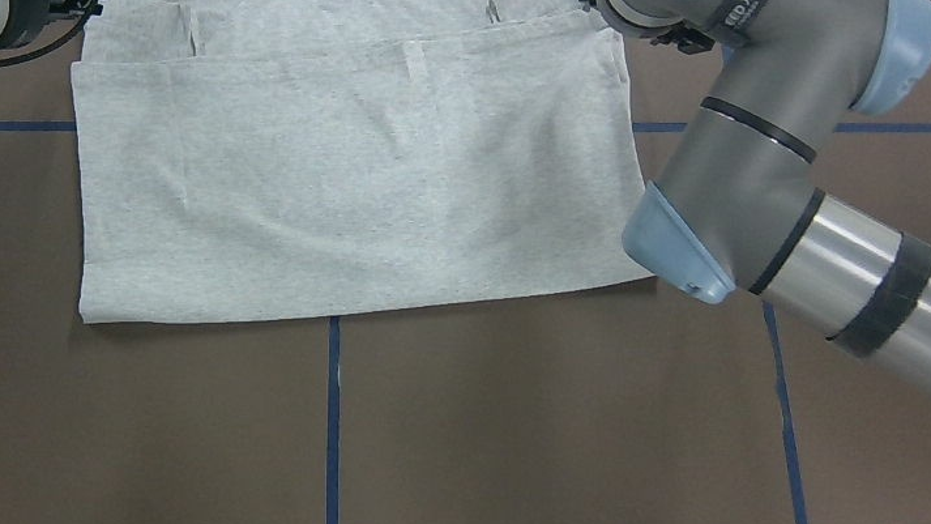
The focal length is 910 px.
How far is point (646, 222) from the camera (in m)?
0.573
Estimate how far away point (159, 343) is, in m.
0.819
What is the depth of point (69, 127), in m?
0.892
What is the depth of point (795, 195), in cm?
54.4
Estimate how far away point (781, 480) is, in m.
0.788
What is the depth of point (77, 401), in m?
0.800
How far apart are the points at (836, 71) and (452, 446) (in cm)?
42.9
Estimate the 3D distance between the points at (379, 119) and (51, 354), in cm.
37.5
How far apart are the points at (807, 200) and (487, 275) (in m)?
0.325
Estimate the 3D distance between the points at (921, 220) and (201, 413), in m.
0.698
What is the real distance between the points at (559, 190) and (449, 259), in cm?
12.4
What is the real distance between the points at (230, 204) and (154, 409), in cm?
19.8
